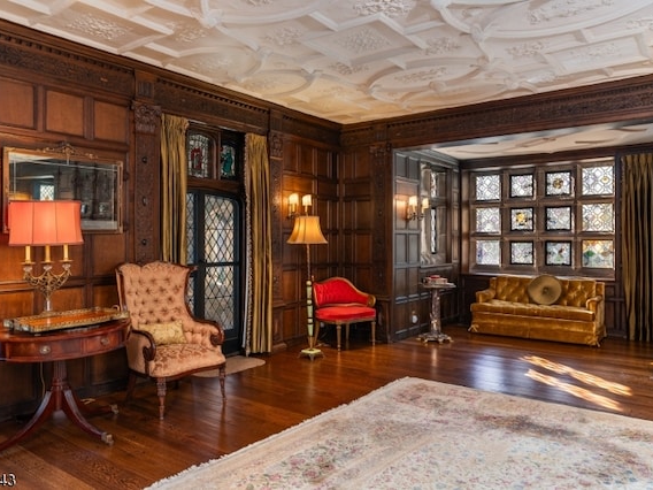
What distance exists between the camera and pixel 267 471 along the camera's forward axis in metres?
3.09

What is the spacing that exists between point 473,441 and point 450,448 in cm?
22

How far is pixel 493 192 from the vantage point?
9112 mm

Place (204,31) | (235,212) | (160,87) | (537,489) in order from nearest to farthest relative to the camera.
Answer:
(537,489) < (204,31) < (160,87) < (235,212)

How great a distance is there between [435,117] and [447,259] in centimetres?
299

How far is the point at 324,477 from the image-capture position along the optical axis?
3010mm

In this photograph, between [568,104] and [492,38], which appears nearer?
[492,38]

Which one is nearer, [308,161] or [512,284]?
[308,161]

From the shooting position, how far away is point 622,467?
317cm

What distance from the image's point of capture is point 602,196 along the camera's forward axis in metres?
8.07

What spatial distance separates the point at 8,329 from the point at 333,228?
4.74 meters

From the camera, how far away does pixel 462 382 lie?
5.14m

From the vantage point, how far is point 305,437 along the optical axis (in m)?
3.62

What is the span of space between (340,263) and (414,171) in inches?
71.3

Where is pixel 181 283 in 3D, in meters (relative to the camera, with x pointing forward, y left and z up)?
(4.87, 1.40, -0.37)

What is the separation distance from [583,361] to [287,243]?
386 cm

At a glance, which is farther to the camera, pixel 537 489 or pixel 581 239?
pixel 581 239

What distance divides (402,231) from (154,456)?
4.93 meters

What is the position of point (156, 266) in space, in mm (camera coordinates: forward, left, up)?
(4775, 1600, -200)

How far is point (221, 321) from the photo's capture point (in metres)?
6.10

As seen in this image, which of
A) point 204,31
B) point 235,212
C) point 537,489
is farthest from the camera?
point 235,212

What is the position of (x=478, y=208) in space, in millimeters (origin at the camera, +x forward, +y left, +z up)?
(9289, -2768, 659)

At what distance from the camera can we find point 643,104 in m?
5.37
